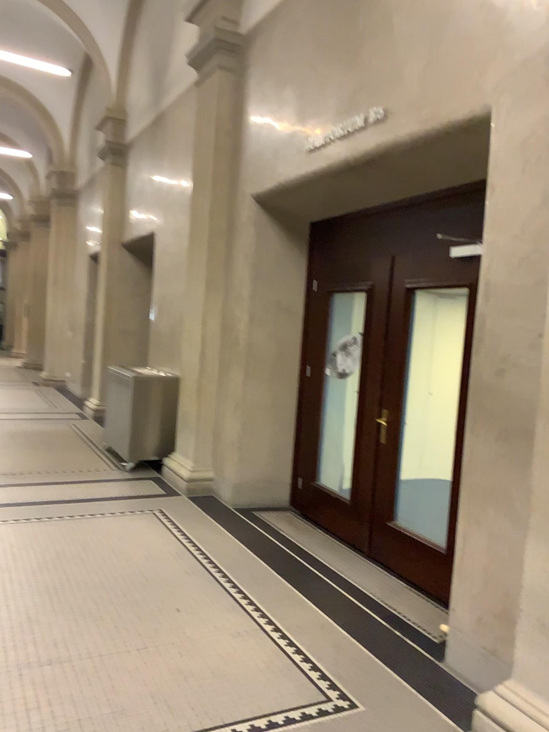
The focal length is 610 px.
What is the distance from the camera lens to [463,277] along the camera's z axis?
3.75 metres

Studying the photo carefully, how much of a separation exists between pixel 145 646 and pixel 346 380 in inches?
101

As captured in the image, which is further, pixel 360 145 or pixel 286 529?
pixel 286 529

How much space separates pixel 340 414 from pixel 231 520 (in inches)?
48.7

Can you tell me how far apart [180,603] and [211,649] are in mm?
509

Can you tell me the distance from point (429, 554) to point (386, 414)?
975 millimetres

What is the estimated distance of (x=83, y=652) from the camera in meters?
2.88

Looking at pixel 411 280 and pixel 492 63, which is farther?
pixel 411 280

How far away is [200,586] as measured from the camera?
3688mm

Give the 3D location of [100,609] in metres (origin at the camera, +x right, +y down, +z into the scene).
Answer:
(-0.94, 1.36, 3.30)

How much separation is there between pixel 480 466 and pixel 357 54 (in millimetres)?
2730

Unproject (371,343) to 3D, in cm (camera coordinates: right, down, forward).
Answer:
(73, -11, 450)

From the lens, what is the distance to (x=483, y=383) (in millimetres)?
2867

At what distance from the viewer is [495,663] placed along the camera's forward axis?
9.07 ft

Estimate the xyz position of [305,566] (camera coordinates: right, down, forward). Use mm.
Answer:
(220, 1408, 4125)

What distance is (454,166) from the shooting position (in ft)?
11.6

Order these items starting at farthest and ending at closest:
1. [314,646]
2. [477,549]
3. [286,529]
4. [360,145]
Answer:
[286,529], [360,145], [314,646], [477,549]

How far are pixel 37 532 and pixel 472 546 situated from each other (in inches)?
119

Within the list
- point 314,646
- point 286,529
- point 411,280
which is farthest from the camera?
point 286,529

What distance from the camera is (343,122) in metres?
4.07

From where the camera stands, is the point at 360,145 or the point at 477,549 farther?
the point at 360,145

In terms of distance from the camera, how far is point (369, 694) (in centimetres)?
272

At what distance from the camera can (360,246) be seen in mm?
4773
